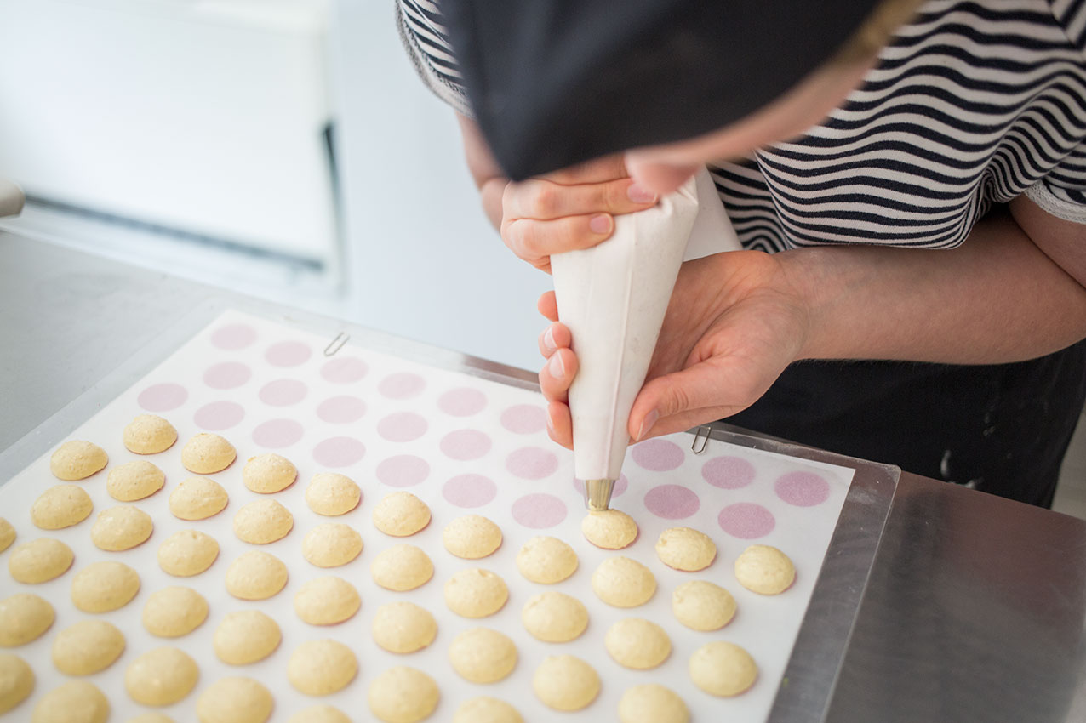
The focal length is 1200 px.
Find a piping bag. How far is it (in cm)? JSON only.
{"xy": [625, 318], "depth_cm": 74.4}
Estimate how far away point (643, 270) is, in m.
0.728
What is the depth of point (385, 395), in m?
0.937
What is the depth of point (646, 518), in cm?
84.4
